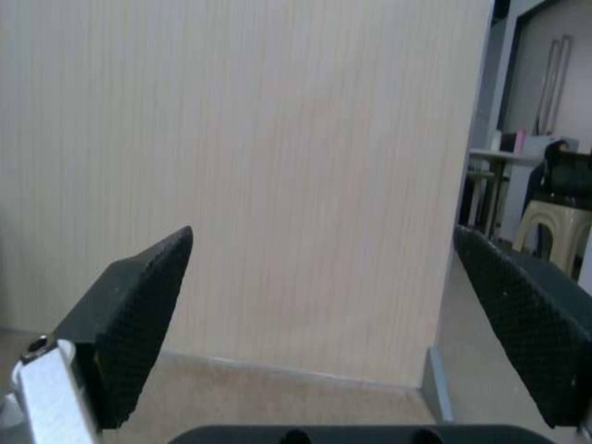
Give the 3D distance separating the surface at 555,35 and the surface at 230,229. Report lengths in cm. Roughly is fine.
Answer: Around 600 cm.
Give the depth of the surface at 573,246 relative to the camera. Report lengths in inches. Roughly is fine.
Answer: Around 59 in.
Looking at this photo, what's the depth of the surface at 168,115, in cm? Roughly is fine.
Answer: Around 70 cm.
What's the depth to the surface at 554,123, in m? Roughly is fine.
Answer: Around 4.22 m.
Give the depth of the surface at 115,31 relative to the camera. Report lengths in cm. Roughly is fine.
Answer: Around 67 cm.
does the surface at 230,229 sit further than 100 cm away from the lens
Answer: No.
